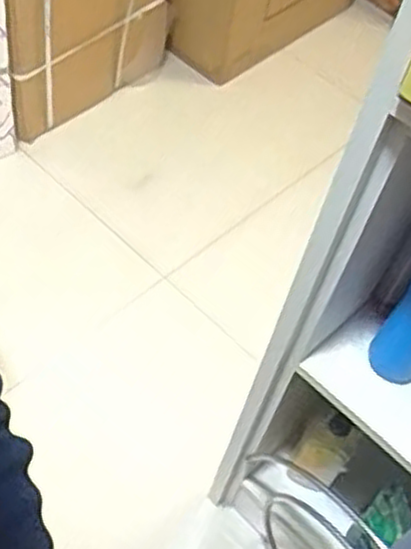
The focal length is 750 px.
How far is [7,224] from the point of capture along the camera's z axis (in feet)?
5.595

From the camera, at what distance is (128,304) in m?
1.625

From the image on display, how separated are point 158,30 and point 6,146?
457mm

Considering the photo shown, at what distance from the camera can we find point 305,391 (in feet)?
3.517

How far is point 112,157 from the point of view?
6.077ft

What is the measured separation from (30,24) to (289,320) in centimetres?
82.7

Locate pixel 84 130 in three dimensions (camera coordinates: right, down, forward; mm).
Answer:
(-302, -357, 1832)

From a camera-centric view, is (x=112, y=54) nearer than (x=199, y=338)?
No

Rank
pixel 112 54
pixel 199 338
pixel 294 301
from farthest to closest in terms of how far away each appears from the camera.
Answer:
pixel 112 54 → pixel 199 338 → pixel 294 301

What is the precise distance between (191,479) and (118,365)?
0.967ft

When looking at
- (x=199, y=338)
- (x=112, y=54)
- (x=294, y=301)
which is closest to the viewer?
(x=294, y=301)

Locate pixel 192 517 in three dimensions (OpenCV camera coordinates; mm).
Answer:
(-31, 528, 1640)

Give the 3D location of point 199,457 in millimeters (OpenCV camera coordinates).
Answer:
(-16, 395, 1629)

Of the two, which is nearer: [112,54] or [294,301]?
[294,301]

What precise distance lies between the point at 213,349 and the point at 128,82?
0.712 m

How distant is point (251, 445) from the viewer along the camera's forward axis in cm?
110.9

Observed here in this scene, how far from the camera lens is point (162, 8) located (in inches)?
67.03

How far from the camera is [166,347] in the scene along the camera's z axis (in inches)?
63.11

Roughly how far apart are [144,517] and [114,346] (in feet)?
1.305

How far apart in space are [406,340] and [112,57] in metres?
1.149

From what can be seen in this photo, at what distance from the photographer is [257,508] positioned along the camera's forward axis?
1218 millimetres

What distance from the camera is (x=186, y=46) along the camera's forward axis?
1.785m
